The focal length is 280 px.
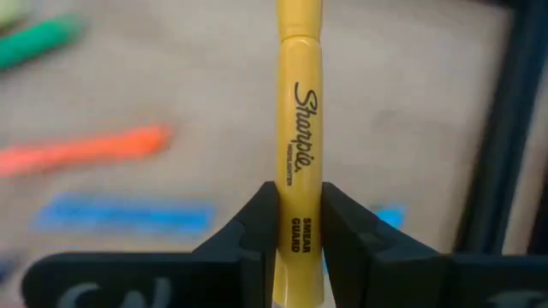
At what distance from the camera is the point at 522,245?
0.21 metres

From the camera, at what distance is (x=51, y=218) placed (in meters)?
0.21

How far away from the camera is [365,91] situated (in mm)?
217

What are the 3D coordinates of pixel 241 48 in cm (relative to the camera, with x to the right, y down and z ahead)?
(-2.6, -8.3, 21.8)

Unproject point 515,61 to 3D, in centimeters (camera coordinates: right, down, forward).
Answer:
(18.8, -7.3, 21.5)

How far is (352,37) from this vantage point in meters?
0.22

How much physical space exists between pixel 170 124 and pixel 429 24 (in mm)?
218

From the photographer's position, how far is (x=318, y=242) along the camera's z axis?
0.314 ft

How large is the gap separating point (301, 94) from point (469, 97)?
0.19 m

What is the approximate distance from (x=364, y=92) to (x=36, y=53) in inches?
10.13

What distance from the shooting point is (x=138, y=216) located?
21.3cm

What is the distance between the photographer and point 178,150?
215mm

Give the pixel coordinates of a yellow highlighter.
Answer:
(298, 128)

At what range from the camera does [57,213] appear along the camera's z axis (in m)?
0.21

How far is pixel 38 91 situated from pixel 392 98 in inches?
10.88

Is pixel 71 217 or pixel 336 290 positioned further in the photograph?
pixel 71 217
